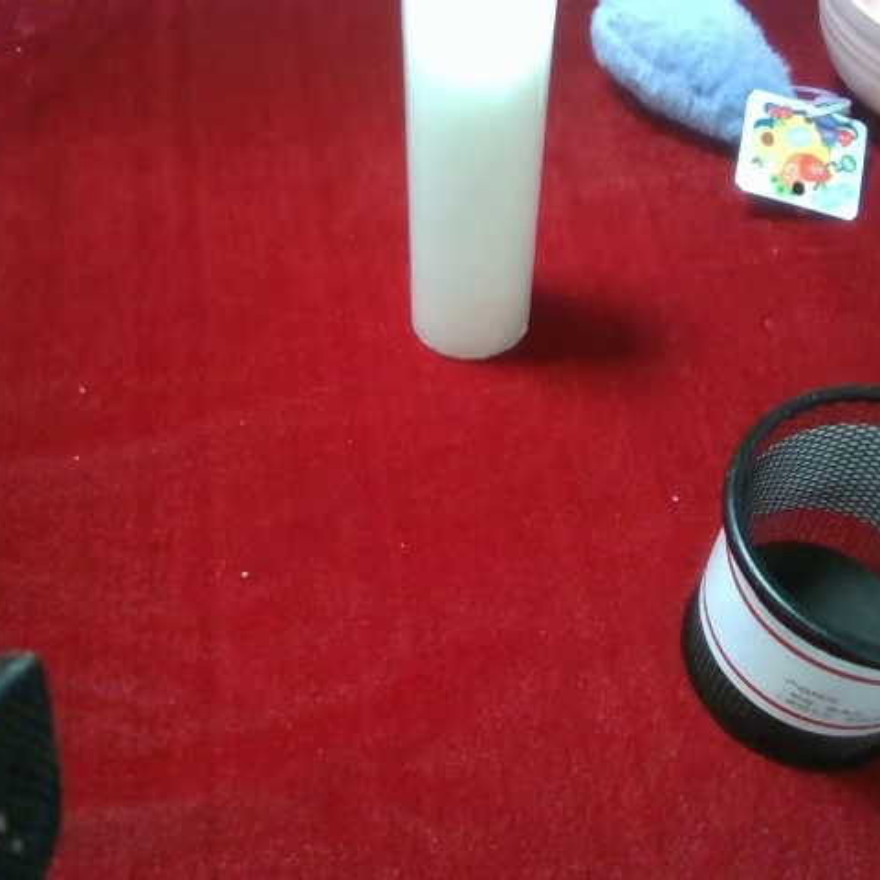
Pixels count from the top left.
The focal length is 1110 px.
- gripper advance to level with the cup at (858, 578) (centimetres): 23.9
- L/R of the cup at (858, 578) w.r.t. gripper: right
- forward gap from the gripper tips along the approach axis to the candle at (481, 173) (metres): 0.276
